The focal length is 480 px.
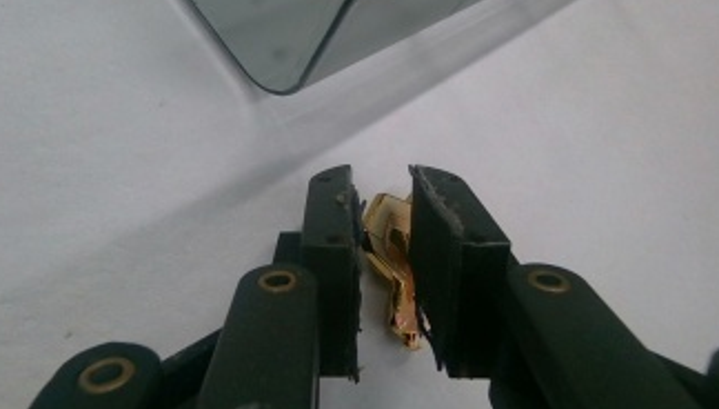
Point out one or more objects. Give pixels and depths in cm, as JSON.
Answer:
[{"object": "small gold metal clip", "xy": [391, 267], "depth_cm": 9.9}]

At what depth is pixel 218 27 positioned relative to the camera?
0.12 metres

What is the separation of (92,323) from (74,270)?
11 mm

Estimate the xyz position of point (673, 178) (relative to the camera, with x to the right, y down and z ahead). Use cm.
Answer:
(11.6, -1.0, 18.5)

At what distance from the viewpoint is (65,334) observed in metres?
0.09

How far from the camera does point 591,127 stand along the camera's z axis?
17.5cm

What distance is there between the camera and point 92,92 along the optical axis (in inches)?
4.07

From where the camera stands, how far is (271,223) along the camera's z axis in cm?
11.1

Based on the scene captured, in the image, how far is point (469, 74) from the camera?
0.16 metres

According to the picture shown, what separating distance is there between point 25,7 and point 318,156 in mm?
75

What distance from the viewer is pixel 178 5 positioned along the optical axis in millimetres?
120

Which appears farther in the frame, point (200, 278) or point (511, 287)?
point (200, 278)

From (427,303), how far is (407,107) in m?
0.07

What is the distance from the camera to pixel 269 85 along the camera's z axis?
0.374 ft

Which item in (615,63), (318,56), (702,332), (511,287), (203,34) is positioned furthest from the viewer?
(615,63)

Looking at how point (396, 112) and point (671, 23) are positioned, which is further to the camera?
point (671, 23)

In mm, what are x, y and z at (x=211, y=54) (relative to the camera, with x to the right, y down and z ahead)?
(-37, -38, 120)

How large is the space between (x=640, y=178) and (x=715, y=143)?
5.9 centimetres
